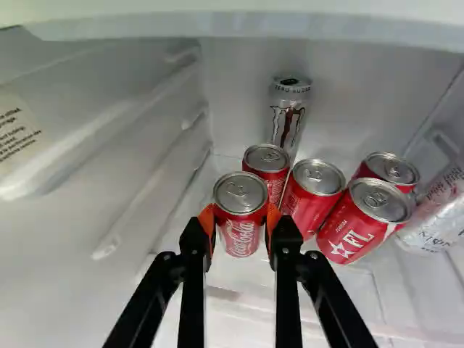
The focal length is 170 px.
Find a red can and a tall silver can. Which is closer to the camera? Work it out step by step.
Red can: pixel (315, 188), depth ≈ 17.5 cm
Tall silver can: pixel (288, 90), depth ≈ 22.7 cm
Depths: 17.5 < 22.7
Closer to the camera: red can
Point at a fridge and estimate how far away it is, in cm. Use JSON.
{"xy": [138, 104], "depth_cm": 16.7}
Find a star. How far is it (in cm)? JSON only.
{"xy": [338, 246], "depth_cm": 19.5}
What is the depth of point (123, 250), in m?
0.179
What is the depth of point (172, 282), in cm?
11.8
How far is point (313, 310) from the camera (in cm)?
18.1
